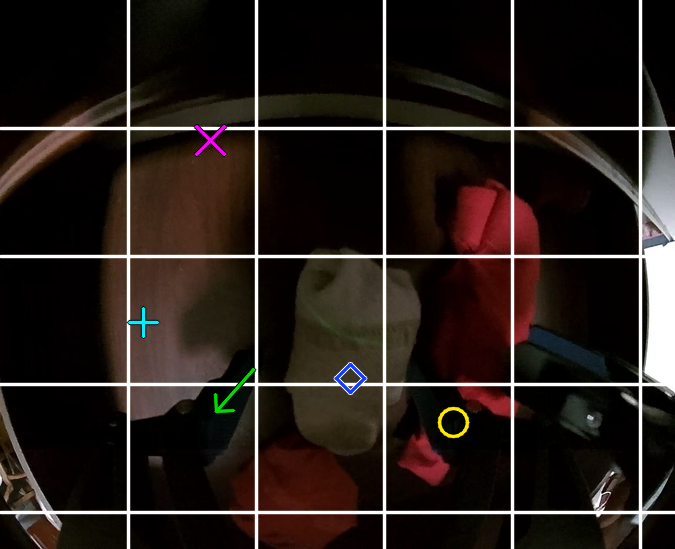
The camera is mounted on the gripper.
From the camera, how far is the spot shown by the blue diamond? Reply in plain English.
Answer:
The camera is 3.9 inches from the spot shown by the blue diamond.
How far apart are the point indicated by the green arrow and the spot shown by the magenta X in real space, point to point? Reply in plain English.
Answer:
Approximately 5.7 inches.
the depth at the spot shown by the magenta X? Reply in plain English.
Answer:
Estimated at 4.9 inches.
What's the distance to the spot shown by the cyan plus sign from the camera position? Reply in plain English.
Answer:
Looks like 4.6 inches.
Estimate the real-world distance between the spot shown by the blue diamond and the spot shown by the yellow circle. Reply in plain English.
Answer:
Looks like 1.7 inches.
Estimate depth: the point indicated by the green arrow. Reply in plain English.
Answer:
Approximately 3.0 inches.
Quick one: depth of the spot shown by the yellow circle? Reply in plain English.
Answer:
Roughly 2.7 inches from the viewpoint.
